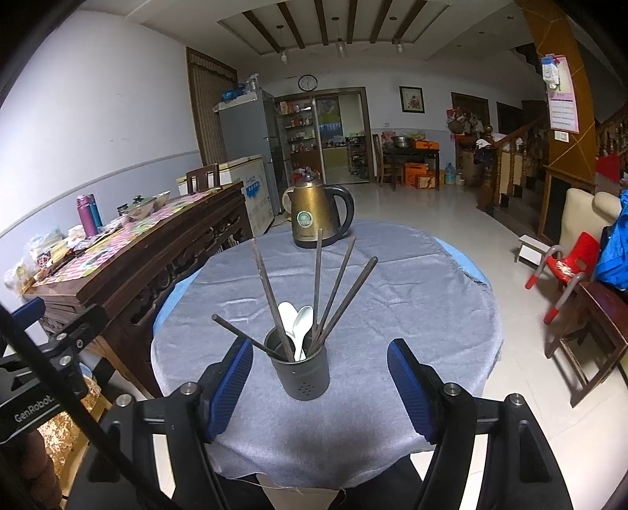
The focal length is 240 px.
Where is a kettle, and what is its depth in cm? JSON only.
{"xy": [310, 202], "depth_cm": 72.0}
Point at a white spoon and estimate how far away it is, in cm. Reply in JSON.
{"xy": [304, 321], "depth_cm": 33.0}
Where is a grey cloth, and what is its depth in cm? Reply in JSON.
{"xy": [336, 439], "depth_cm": 27.0}
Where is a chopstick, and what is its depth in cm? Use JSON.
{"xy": [271, 300], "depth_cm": 32.6}
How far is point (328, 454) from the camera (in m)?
0.25
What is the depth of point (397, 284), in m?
0.55
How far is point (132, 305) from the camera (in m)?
0.48
